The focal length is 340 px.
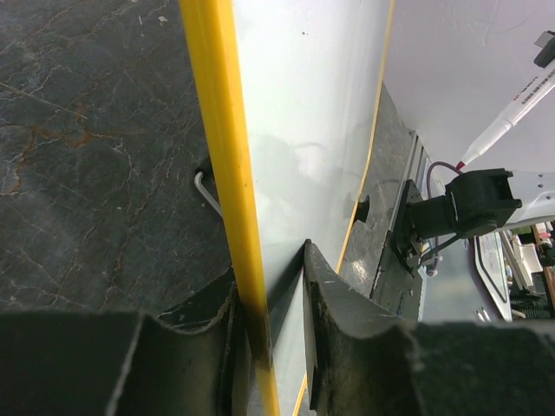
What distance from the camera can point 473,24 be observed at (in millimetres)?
622

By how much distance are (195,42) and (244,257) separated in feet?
0.158

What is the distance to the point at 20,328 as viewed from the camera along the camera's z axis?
0.106 feet

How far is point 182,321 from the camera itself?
0.072 m

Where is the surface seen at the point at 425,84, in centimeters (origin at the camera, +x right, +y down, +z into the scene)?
(29.8, -26.1, 70.7)

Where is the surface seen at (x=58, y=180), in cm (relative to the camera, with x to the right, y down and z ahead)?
(-12.1, -1.5, 18.1)

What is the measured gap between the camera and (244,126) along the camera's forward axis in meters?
0.069

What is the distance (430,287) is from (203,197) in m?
0.466

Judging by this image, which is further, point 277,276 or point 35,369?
point 277,276

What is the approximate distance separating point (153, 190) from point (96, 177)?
0.036 m

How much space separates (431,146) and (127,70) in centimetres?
73.5

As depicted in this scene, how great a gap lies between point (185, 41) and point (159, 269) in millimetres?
194

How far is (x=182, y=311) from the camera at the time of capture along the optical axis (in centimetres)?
7.8

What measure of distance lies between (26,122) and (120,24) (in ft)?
0.356

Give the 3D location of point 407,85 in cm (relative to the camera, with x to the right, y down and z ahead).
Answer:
(26.4, -26.3, 72.0)

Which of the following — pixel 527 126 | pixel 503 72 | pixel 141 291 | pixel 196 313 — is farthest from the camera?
pixel 527 126

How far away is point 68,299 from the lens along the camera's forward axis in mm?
170

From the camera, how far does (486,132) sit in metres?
0.184

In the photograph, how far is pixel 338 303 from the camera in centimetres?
8.1

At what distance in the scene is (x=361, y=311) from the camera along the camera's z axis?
7.6cm

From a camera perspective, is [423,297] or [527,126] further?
[527,126]

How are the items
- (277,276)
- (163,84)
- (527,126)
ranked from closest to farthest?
(277,276)
(163,84)
(527,126)

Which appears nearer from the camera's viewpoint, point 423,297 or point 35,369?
point 35,369
